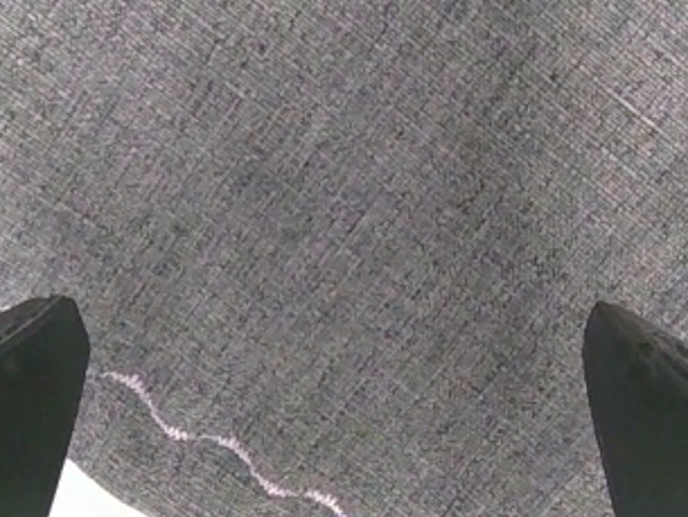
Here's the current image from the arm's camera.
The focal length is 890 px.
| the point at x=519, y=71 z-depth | 15 cm. |
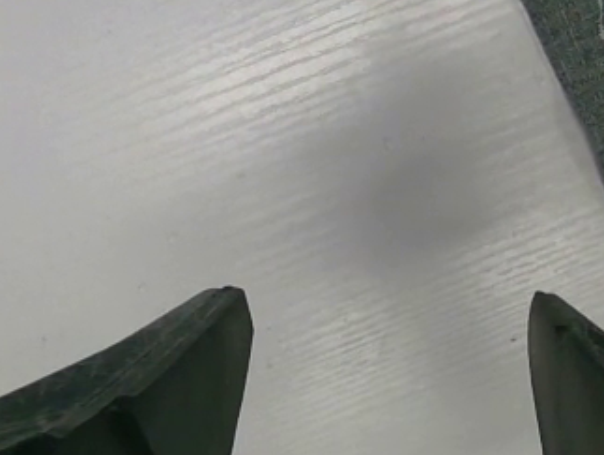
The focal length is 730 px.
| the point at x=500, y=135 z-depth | 23 cm. |
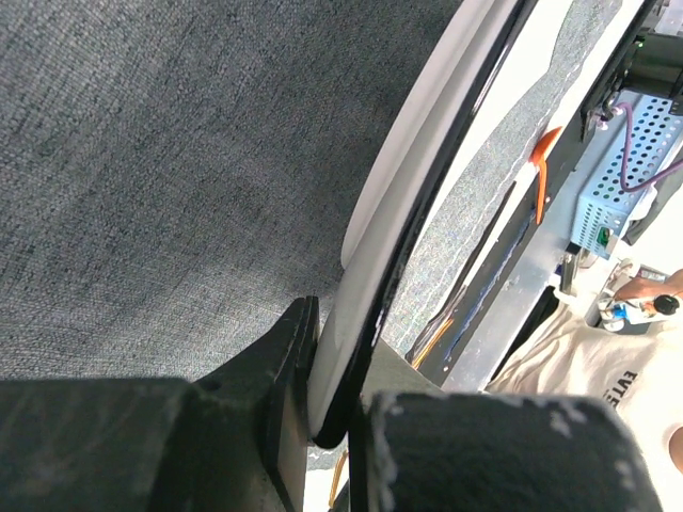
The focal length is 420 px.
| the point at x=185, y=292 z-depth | 15 cm. |
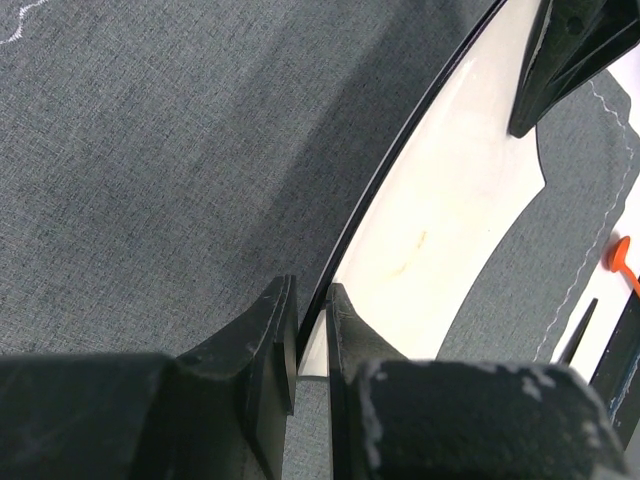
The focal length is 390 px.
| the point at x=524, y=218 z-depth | 35 cm. |
